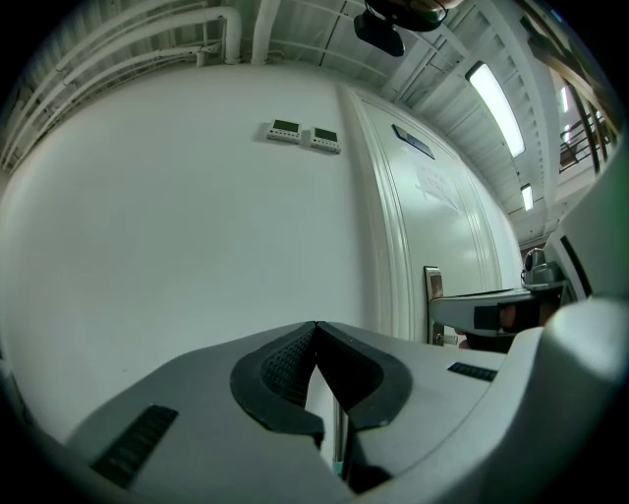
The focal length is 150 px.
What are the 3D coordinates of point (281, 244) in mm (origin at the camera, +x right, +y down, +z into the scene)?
(-59, -11, 259)

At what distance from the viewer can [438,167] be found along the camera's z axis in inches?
24.31

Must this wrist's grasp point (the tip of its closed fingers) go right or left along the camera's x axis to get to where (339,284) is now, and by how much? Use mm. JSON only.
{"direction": "right", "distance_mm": 38}

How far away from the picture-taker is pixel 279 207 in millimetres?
276

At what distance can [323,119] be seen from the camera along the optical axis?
40.7 centimetres

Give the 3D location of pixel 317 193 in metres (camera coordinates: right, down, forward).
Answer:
(0.006, -0.126, 0.311)

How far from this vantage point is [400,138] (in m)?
0.56

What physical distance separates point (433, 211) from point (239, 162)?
24.91 inches

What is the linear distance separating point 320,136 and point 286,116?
142 mm

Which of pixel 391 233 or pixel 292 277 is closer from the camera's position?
pixel 292 277

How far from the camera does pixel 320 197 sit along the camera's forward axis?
1.019ft

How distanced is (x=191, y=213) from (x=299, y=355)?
0.965ft

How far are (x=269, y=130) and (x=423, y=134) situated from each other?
1097mm

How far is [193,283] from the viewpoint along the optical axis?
0.652 feet

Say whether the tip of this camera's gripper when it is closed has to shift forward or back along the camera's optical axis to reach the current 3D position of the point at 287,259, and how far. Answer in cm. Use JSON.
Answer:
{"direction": "forward", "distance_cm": 14.5}

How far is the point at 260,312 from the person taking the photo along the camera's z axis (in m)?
0.22

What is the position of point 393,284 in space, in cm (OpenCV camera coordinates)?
(15.5, 6.7, 27.0)

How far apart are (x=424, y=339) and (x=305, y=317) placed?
327mm

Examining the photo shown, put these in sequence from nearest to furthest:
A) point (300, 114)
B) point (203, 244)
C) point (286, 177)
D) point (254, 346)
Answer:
point (254, 346)
point (203, 244)
point (286, 177)
point (300, 114)

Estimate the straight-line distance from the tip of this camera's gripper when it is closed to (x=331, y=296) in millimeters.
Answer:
155

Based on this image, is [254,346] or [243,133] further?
[243,133]

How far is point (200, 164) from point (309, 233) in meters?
0.28

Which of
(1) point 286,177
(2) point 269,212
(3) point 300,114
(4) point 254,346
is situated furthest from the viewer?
(3) point 300,114

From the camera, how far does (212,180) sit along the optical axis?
0.25 m

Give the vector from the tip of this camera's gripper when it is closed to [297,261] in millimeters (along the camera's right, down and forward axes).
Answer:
(-39, -35, 149)

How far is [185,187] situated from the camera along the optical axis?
229 mm

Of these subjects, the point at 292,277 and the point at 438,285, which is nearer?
the point at 292,277
